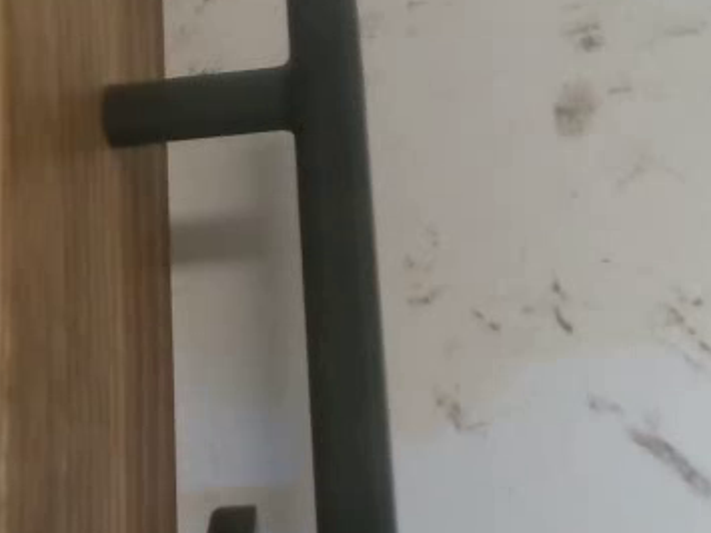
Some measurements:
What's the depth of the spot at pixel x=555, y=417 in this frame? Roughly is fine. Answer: approximately 0.29 metres
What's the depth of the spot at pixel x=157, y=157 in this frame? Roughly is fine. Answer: approximately 0.31 metres
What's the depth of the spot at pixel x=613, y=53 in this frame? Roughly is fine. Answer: approximately 0.32 metres
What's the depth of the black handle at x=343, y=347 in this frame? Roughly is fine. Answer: approximately 0.24 metres
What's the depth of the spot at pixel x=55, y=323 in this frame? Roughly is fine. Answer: approximately 0.21 metres
